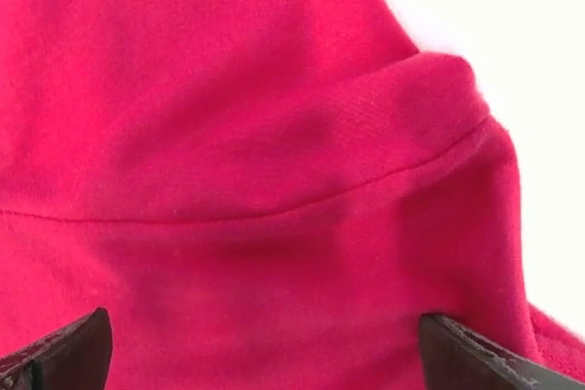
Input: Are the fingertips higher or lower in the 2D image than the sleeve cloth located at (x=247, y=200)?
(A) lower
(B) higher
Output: (A) lower
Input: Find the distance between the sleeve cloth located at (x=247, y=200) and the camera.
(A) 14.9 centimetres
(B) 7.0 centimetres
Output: (A) 14.9 centimetres
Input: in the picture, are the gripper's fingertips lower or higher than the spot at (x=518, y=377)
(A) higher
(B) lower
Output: (A) higher
